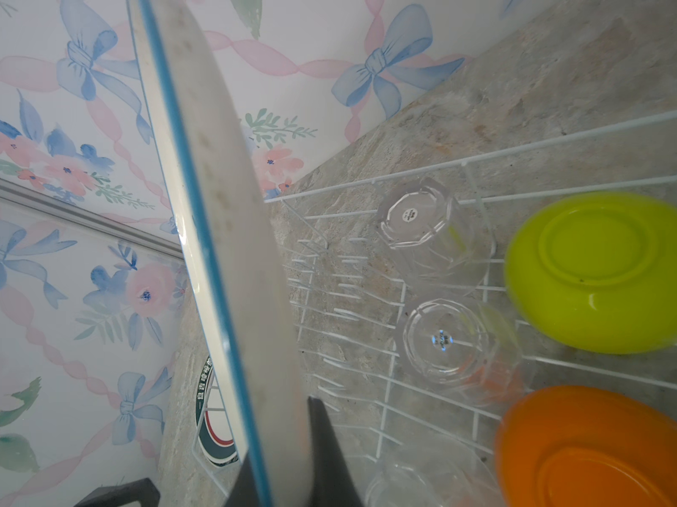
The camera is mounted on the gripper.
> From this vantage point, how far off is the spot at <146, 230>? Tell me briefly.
Estimated at 0.700 m.
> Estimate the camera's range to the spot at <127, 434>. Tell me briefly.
Close to 0.574 m.
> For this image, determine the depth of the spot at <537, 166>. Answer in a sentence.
The camera is 0.325 m from the spot at <537, 166>.
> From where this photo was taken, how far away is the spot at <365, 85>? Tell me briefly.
0.436 m, roughly.
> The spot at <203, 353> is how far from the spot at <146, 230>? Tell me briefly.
Looks like 0.365 m.
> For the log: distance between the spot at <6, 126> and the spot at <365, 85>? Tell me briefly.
roughly 0.612 m
